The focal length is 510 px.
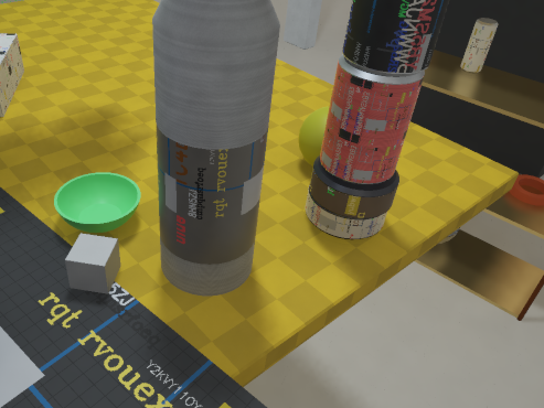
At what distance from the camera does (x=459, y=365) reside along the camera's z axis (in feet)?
4.398

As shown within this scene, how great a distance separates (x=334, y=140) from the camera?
0.478 metres

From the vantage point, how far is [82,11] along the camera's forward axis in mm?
1016

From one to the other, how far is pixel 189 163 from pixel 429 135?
464mm

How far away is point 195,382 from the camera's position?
1.265 ft

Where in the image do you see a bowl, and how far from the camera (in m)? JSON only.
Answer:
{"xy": [97, 201], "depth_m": 0.533}

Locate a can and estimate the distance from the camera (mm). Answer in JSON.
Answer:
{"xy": [366, 124], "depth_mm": 451}

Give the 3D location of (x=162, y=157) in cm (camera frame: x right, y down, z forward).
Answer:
(-8.4, -3.6, 38.4)

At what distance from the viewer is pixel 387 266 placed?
0.515 meters

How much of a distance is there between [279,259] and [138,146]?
0.843 ft

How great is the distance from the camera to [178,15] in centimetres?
31.4

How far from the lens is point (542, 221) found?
4.554ft

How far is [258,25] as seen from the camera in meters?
0.323

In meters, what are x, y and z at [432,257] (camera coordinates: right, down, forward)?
(0.490, 0.165, 1.637)
